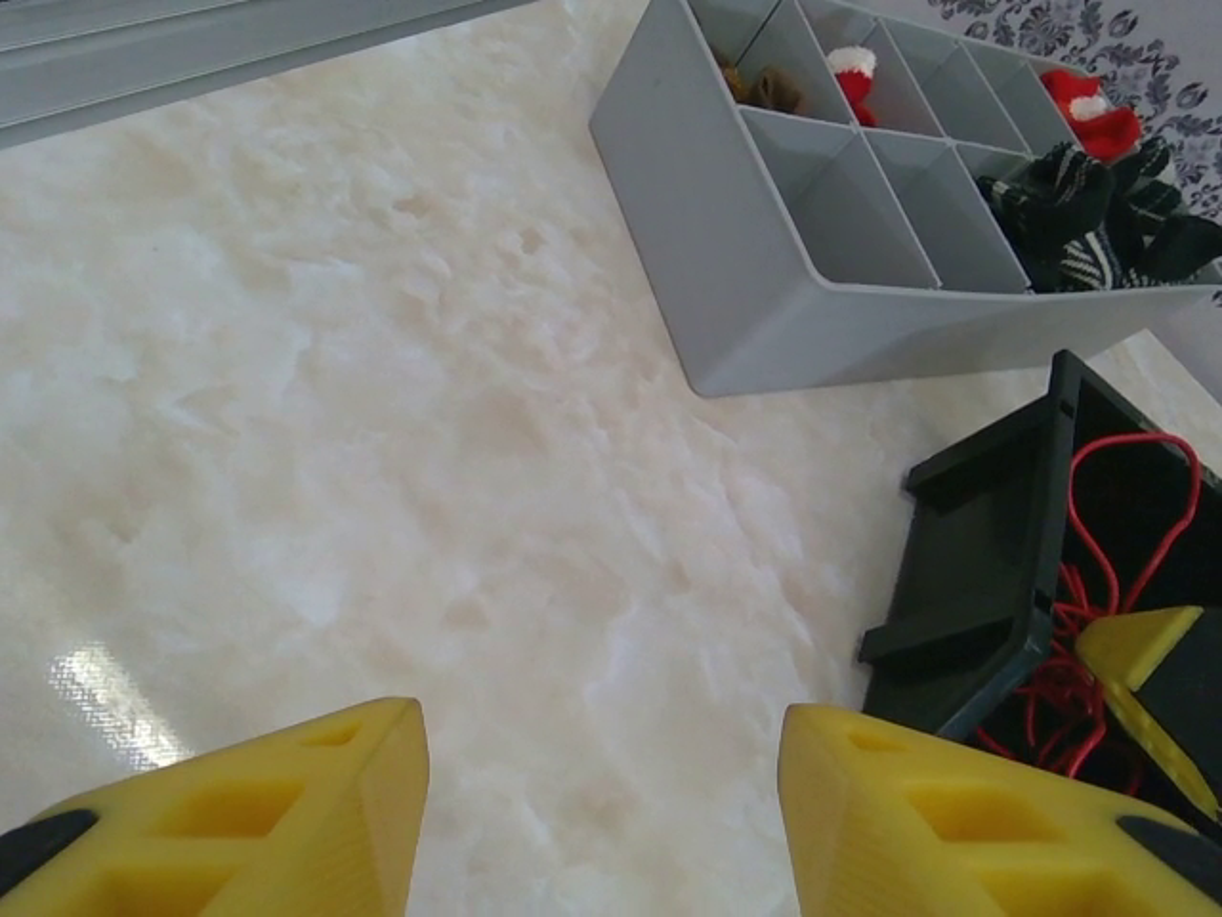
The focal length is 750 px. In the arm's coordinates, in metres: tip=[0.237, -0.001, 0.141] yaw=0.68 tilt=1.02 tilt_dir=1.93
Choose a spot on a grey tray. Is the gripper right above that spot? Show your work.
Grey tray: pixel (764, 287)
Where the gripper would land: (377, 799)
Gap right in the image ≈ 0.097 m
Gap up in the image ≈ 0.165 m
Image right, in the arm's axes = (cos(yaw), sin(yaw)) = (cos(0.68), sin(0.68)) = (0.778, 0.629)
Image up, in the arm's axes = (-sin(yaw), cos(yaw)) = (-0.629, 0.778)
Move = gap right × image right + gap up × image up = 0.097 × (0.778, 0.629) + 0.165 × (-0.629, 0.778) = (-0.028, 0.189) m
Goal = tip + move = (0.237, -0.001) + (-0.028, 0.189) = (0.209, 0.188) m
Distance to move = √((-0.028)² + 0.189²) = 0.191 m
Lined up (within 0.02 m)? 0.191 ≥ 0.02, so no
